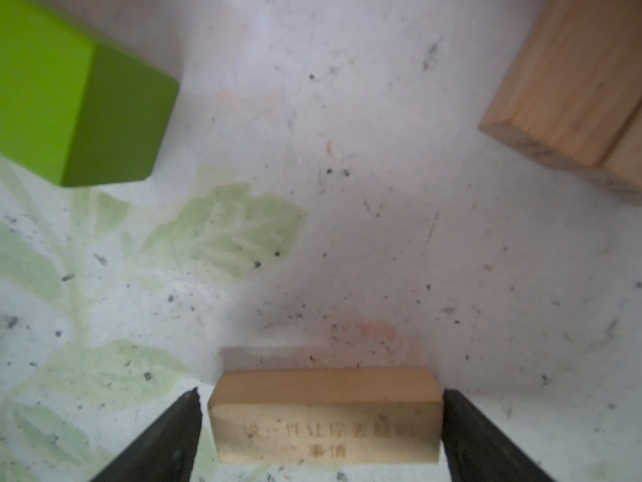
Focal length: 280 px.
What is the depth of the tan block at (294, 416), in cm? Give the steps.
Physical span ≈ 7.2 cm
Opposite edges: (211, 418), (442, 415)
Span in the image = √((442 - 211)² + (418 - 415)²) = 231 px
Depth = focal length · physical span / span in the image = 280 · 7.2 / 231 = 8.7 cm
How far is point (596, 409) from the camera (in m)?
0.100
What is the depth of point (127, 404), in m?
0.111
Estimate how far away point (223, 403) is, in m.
0.089
